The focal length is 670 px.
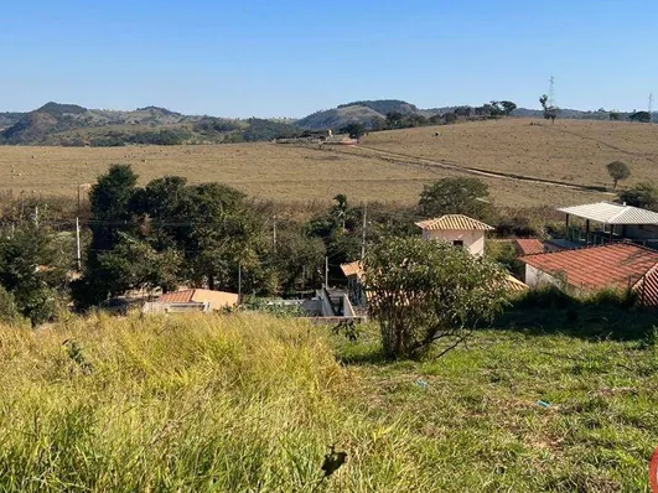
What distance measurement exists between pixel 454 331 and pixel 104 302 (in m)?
18.6

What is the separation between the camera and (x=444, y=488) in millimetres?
3815

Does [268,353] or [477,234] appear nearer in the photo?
[268,353]

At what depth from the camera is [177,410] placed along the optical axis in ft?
13.1

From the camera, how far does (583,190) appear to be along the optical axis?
157 ft

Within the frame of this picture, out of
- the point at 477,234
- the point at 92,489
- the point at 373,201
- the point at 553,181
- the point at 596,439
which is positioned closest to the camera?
the point at 92,489

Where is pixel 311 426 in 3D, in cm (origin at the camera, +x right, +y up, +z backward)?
(-11, -106, -404)

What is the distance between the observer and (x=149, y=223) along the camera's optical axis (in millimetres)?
32010

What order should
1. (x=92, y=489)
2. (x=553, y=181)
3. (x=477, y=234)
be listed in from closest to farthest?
(x=92, y=489) → (x=477, y=234) → (x=553, y=181)

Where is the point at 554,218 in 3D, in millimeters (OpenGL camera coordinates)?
(12774, 1625, -38692)

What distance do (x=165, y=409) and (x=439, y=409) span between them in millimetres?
3296

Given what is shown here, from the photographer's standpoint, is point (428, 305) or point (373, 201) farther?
point (373, 201)

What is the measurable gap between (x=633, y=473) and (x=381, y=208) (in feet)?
113

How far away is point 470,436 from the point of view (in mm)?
5453

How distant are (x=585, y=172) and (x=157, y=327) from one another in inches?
2049

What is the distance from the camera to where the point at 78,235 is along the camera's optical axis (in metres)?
29.0

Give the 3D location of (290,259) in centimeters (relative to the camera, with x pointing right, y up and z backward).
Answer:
(-167, -54, -2894)

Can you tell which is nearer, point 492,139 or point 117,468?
point 117,468

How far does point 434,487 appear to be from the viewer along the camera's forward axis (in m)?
3.63

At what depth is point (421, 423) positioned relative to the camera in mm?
5893

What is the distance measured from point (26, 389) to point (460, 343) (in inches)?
285

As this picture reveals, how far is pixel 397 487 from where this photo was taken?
3.18 m

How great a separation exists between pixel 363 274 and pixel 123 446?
6489mm
